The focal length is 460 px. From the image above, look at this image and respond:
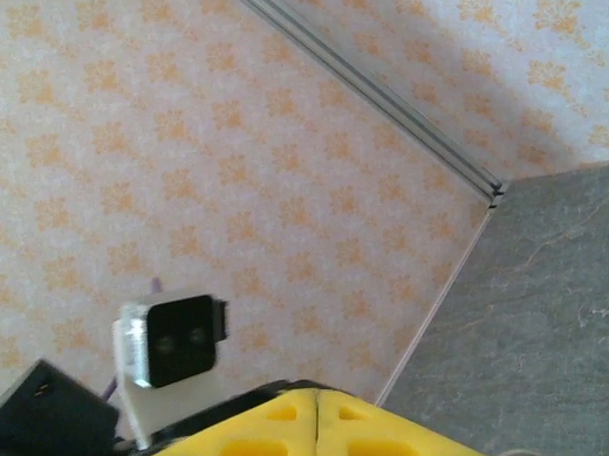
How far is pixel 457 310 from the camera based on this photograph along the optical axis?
2.316 ft

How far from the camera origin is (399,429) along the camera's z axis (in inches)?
2.82

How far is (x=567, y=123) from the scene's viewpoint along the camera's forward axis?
609 millimetres

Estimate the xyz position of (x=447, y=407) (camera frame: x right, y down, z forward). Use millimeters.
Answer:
(191, 239, 593)

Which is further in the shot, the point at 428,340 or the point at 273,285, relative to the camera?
the point at 273,285

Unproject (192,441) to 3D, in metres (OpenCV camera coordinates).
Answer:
(-0.017, 0.033, 0.070)

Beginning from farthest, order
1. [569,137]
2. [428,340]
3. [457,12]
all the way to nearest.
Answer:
[428,340] > [569,137] > [457,12]

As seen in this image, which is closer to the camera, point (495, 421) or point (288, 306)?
point (495, 421)

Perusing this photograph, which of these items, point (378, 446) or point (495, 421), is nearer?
point (378, 446)

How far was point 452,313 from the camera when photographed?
0.711 metres

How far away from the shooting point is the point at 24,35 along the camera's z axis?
0.696 m

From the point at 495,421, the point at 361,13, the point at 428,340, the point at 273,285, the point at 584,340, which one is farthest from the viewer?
the point at 273,285

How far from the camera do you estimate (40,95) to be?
70.0 cm

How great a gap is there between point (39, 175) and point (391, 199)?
57.5cm

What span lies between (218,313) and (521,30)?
0.490 metres

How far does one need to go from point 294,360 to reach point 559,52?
1.968ft

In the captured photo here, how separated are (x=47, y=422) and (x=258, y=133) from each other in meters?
0.598

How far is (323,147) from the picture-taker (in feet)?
2.642

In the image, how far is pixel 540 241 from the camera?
63.4 cm

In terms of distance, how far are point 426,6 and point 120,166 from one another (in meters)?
0.503

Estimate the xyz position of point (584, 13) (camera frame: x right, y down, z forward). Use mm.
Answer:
(284, -218, 455)

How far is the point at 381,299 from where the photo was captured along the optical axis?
83.2cm

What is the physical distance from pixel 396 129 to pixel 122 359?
2.328 ft
